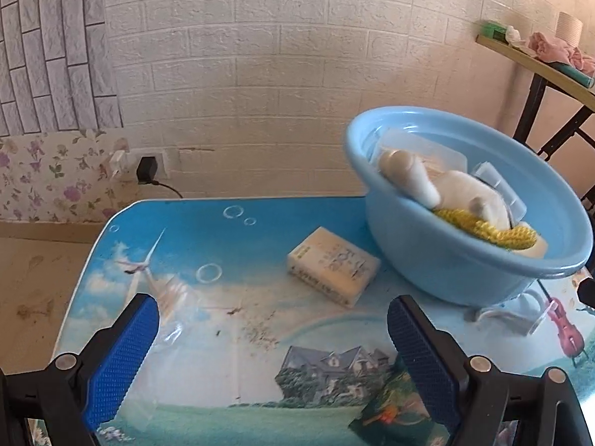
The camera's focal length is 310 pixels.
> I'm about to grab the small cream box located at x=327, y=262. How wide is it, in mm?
about 63 mm
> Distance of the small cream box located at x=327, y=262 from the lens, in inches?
about 9 in
